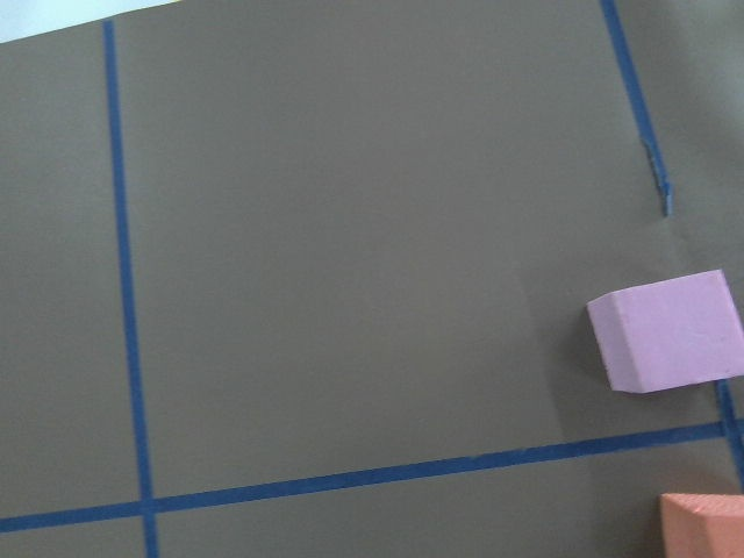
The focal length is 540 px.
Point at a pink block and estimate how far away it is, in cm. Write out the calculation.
Location: (667, 334)
Edges: (658, 283), (679, 385)
Apparent size = √((679 − 658)² + (385 − 283)²) = 104 px
True size ≈ 5.8 cm
Depth = focal length × true size / apparent size = 540 × 5.8 / 104 = 30.1 cm
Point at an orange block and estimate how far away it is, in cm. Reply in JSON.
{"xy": [703, 523], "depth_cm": 28.7}
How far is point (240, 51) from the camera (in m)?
0.443
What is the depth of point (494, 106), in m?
0.405
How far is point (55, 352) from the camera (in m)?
0.418
